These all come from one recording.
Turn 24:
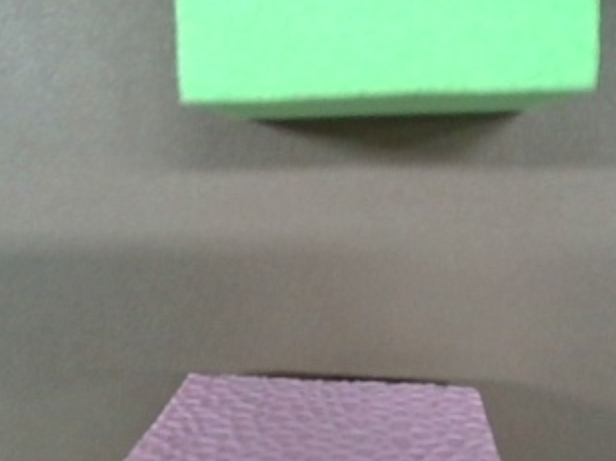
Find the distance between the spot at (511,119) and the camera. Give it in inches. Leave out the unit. 6.3
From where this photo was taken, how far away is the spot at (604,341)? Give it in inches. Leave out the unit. 6.4
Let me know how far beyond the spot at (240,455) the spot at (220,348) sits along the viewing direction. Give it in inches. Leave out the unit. 2.1
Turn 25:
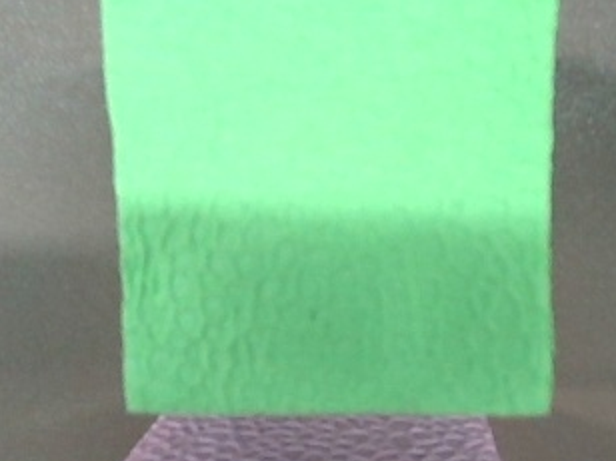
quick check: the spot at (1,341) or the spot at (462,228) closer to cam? spot at (462,228)
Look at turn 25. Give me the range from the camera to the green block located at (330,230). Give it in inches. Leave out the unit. 3.7
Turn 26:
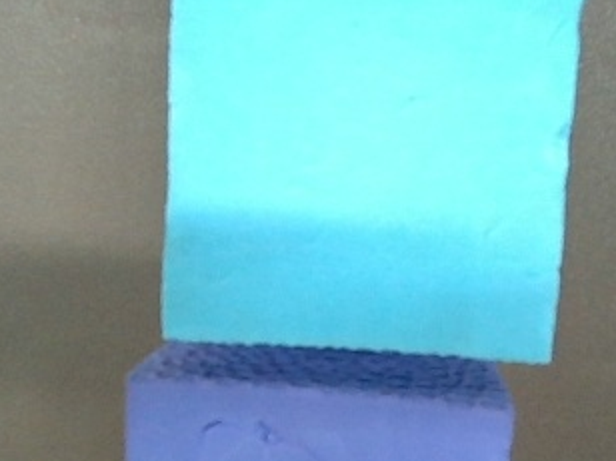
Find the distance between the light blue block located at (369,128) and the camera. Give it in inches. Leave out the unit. 4.4
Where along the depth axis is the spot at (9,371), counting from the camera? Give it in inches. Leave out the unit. 7.2
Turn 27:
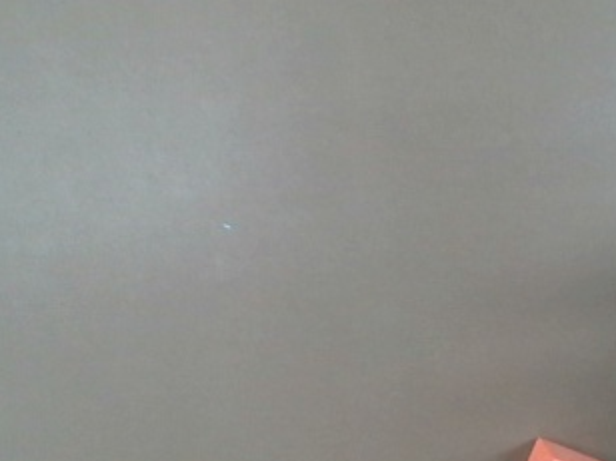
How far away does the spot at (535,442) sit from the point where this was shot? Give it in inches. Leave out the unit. 25.2
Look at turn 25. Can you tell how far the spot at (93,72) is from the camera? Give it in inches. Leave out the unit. 6.4
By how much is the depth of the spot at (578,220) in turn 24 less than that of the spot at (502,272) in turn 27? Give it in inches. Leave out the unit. 18.8
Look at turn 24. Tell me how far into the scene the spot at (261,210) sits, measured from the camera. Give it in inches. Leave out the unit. 6.7
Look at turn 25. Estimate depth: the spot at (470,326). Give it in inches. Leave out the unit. 3.7
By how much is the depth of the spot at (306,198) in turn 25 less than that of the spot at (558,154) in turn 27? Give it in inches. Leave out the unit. 21.2
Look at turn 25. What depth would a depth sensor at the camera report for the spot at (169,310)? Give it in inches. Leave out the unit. 3.9
